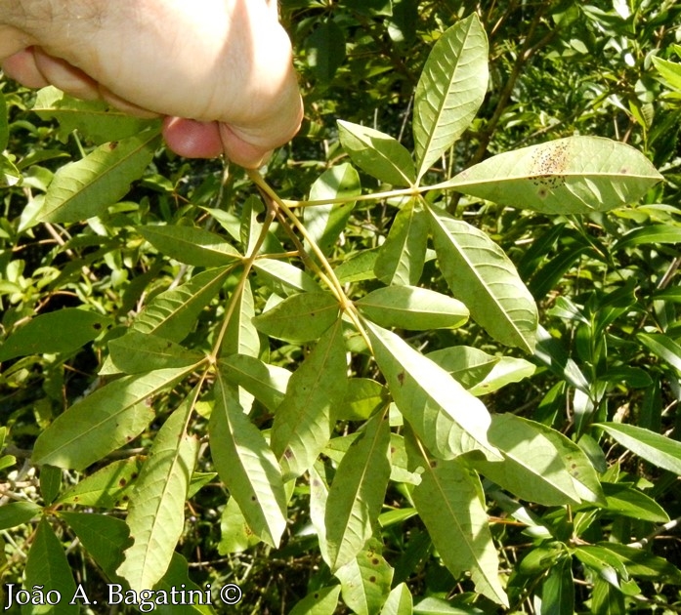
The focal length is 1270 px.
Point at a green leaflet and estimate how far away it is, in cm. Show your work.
Location: (561, 176)
Edge pixels: (440, 185), (657, 172)
Size in pixels = √((657 - 440)² + (185 - 172)²) = 217 px
Actual size ≈ 9.0 cm
Depth = focal length × actual size / size in pixels = 1270 × 9.0 / 217 = 52.7 cm
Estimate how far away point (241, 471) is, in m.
0.536
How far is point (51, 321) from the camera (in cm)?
69.5
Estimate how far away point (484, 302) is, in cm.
53.1
